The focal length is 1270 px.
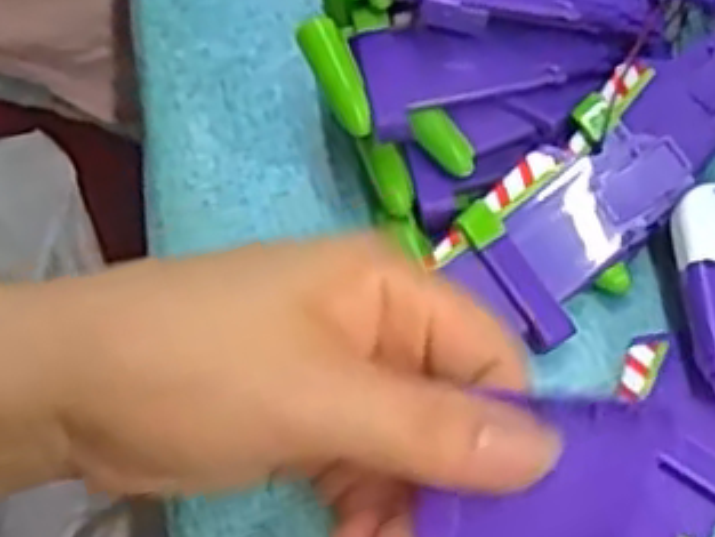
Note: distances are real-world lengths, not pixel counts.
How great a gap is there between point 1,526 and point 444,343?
1.635 ft

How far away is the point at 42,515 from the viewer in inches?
29.56

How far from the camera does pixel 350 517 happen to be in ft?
1.004

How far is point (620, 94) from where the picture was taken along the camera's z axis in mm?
361

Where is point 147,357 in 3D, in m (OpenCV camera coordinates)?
(-0.042, 0.019, 0.270)

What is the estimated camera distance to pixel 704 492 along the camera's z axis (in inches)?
12.31

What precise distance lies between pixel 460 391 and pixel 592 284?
8.0 centimetres

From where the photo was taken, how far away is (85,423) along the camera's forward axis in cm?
28.0

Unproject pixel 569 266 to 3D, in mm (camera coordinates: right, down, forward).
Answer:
(59, -1, 346)

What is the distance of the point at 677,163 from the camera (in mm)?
347

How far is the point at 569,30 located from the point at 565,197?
53mm

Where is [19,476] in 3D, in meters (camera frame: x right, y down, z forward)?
(-0.077, 0.048, 0.306)

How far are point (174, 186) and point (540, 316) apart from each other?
123 mm

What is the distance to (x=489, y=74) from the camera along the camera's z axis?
363 millimetres

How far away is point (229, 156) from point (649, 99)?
5.07 inches

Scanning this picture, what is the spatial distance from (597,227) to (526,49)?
5.9cm

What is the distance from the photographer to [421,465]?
27.9cm

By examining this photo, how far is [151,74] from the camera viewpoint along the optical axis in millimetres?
413
